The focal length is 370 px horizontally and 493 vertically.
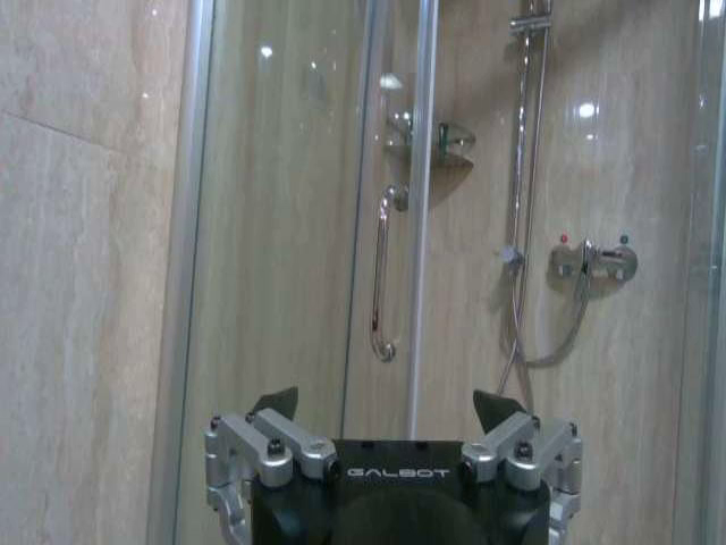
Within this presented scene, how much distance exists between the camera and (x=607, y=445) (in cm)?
98.7

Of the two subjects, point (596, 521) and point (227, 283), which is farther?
point (596, 521)

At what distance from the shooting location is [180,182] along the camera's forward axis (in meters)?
0.654

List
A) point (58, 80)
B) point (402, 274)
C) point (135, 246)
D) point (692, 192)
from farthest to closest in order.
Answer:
point (692, 192) → point (135, 246) → point (58, 80) → point (402, 274)

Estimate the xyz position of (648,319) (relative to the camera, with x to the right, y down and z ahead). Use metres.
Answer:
(0.741, 0.085, 0.971)

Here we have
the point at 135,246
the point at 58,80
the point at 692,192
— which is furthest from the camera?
the point at 692,192

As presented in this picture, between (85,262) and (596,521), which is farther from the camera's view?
(596,521)

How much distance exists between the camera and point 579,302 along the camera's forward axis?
1.055 metres

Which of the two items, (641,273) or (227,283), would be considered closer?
(227,283)

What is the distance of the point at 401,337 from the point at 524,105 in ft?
3.198

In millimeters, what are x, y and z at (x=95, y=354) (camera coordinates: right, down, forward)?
(-430, 92, 576)

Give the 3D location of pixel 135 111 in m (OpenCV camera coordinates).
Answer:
(-0.384, -0.203, 0.603)

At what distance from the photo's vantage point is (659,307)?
961 millimetres

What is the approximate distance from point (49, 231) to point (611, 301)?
1238 millimetres

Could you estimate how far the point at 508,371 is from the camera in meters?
1.131

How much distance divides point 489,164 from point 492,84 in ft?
0.674

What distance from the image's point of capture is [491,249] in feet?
3.932

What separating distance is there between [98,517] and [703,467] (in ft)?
4.122

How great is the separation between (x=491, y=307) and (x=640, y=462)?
1.580 ft

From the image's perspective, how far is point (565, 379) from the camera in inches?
41.54

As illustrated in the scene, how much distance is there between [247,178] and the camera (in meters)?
0.778

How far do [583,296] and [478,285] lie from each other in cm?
30.1

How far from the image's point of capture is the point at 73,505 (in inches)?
22.08
